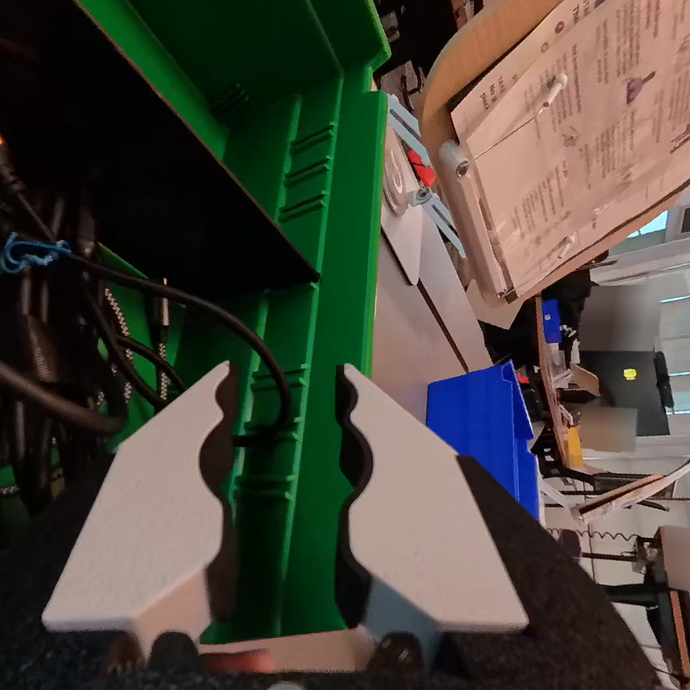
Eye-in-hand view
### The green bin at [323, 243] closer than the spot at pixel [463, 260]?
yes

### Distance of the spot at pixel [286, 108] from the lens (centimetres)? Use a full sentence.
The camera is separated from the spot at pixel [286, 108] by 27.1 cm.

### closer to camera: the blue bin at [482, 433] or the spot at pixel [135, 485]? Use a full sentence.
Comparing how far the blue bin at [482, 433] and the spot at pixel [135, 485] are from the camera, the nearer is the spot at pixel [135, 485].

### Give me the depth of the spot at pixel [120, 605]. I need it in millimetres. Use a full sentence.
The distance between the lens and the spot at pixel [120, 605] is 55 mm.

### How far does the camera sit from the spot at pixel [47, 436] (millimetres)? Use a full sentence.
The range from the camera to the spot at pixel [47, 436] is 110 mm.

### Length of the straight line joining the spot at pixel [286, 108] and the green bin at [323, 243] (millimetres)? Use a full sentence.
distance from the spot at pixel [286, 108] to the green bin at [323, 243] is roughly 110 mm

